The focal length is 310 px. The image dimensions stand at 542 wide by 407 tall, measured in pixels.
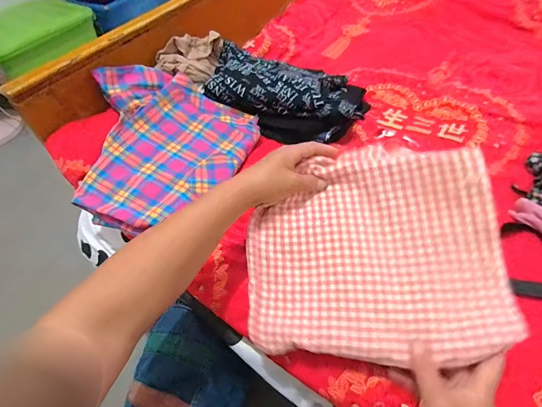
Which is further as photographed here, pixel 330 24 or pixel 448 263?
pixel 330 24

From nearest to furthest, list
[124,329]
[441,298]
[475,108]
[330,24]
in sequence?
[124,329] → [441,298] → [475,108] → [330,24]

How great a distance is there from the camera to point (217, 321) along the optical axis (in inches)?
18.44

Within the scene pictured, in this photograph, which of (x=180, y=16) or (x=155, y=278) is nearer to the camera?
(x=155, y=278)

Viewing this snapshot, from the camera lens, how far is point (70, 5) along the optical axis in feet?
5.150

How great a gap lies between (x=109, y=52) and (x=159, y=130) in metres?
0.182

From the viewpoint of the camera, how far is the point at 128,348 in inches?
11.94

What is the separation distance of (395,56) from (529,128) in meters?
0.373

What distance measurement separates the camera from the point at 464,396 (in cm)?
29.4

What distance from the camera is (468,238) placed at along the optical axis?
0.357 m

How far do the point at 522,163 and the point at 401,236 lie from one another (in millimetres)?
398

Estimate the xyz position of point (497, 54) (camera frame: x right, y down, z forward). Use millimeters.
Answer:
(568, -375, 832)

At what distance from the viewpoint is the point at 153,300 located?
1.033 ft

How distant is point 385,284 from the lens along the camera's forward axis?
36.3 cm

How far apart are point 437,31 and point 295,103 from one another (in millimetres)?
614

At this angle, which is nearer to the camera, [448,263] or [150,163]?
[448,263]

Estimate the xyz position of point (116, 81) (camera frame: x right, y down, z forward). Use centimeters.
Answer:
(-28.1, -21.9, 55.0)

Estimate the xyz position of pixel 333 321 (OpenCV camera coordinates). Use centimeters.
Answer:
(6.8, 13.2, 35.5)

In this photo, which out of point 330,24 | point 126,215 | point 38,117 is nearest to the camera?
point 126,215

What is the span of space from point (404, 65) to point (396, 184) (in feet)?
2.006

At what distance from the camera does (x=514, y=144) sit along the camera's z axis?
64.0cm

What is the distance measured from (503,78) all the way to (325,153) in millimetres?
634

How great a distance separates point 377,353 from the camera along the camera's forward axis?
0.336 m
